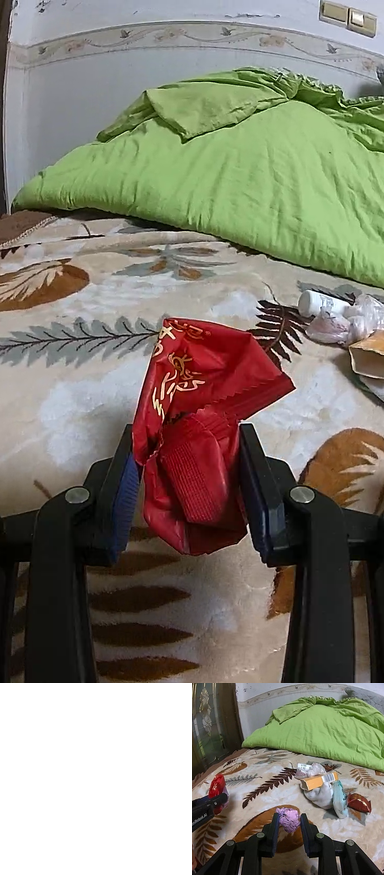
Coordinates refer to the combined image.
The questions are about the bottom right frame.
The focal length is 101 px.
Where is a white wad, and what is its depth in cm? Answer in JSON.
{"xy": [320, 798], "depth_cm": 20.2}
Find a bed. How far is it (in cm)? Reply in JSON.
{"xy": [274, 791], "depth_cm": 27.6}
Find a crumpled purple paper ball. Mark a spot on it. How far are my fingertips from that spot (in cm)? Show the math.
Where the fingertips would meet: at (289, 817), depth: about 12.9 cm
Crumpled purple paper ball: at (289, 820), depth: about 11.1 cm
Ahead = object depth - fingertip depth = 11.1 - 12.9 = -1.8 cm
Right of the fingertips: about -0.1 cm
Down from the fingertips: about -0.2 cm
Total distance = sqrt(ahead^2 + right^2 + down^2) = sqrt((-1.8)^2 + (-0.1)^2 + (-0.2)^2) = 1.8 cm
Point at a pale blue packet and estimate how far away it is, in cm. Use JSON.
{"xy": [339, 803], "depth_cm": 17.2}
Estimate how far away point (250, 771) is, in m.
0.379
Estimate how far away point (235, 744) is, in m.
0.940
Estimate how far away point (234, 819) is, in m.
0.197
